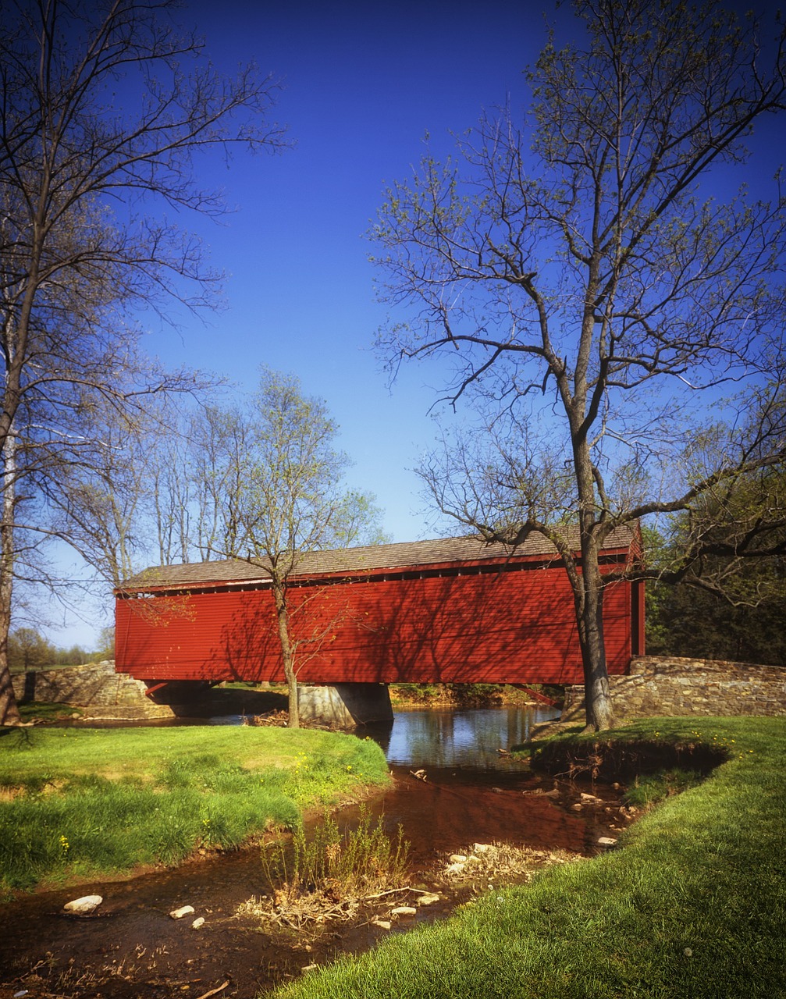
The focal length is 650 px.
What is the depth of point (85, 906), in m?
5.81
